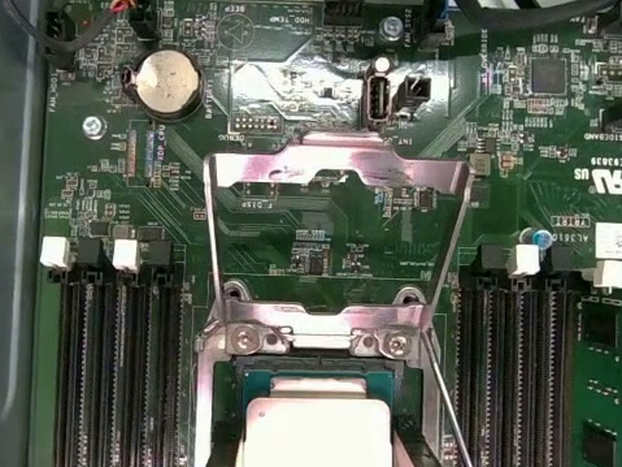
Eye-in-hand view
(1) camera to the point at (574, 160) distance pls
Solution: 170 millimetres
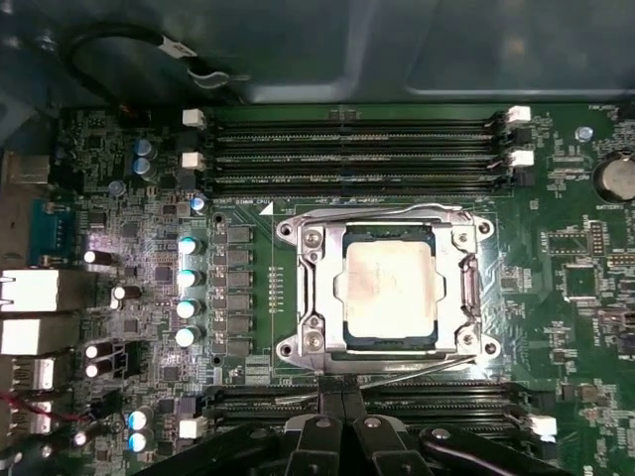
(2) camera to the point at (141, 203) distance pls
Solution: 188 millimetres
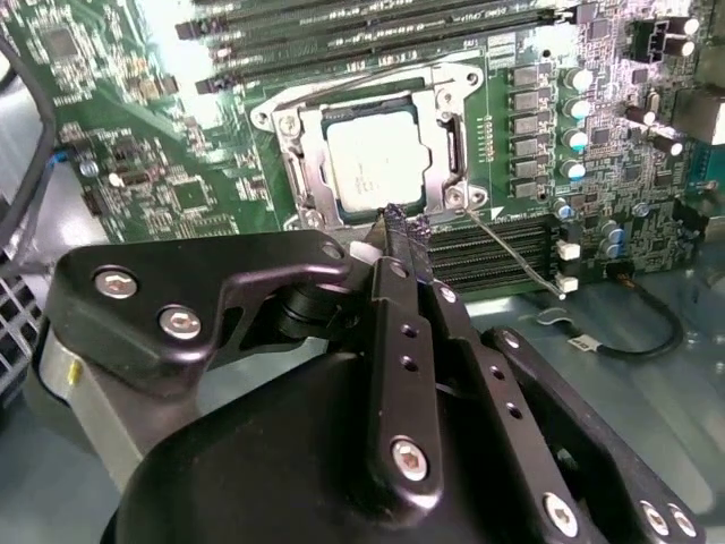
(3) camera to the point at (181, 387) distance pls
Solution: 70 millimetres
